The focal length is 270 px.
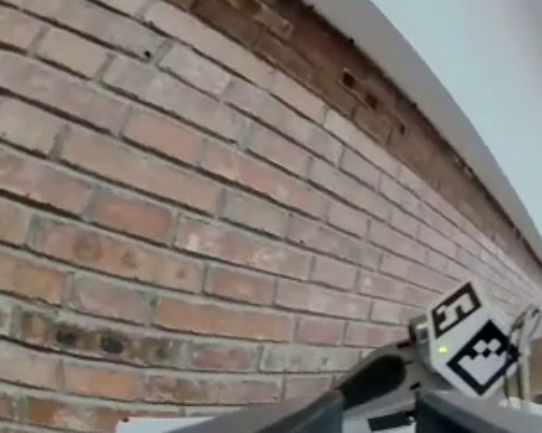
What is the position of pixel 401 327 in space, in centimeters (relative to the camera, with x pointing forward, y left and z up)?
(61.6, -32.9, -29.6)

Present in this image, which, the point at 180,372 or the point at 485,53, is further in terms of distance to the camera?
the point at 485,53

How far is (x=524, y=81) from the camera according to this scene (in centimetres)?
88.6

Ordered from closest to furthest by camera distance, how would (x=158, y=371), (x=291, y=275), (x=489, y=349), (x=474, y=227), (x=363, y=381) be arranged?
1. (x=489, y=349)
2. (x=363, y=381)
3. (x=158, y=371)
4. (x=291, y=275)
5. (x=474, y=227)

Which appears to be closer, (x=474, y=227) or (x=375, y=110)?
(x=375, y=110)

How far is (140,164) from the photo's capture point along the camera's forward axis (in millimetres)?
416

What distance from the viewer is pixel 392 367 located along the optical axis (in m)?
0.24

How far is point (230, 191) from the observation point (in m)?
0.47

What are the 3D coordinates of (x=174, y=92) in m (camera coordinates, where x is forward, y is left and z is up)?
(0.439, 0.157, 0.192)

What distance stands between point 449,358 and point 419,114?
2.424ft

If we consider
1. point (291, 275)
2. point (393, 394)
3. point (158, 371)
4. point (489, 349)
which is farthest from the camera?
point (291, 275)

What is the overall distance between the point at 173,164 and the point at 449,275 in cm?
82.2

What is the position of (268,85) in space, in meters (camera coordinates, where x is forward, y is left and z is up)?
(0.505, 0.015, 0.240)

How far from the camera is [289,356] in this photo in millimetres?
483

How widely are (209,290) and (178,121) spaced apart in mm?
262

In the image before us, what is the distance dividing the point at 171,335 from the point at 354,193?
0.44m

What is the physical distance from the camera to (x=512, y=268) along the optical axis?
1029 mm

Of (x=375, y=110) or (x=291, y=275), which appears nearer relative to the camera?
(x=291, y=275)

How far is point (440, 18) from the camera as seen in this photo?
53.5 centimetres

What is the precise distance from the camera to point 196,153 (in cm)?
44.9

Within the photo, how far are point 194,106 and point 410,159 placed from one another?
53.4cm

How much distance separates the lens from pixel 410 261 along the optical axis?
2.123ft

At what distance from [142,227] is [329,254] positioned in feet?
1.09
